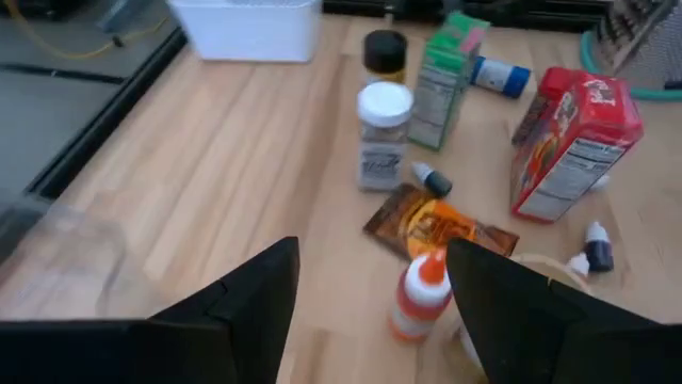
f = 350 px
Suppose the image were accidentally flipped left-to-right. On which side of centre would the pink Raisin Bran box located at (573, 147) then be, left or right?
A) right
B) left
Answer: B) left
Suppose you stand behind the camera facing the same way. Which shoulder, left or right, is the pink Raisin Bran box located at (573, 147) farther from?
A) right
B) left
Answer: B) left
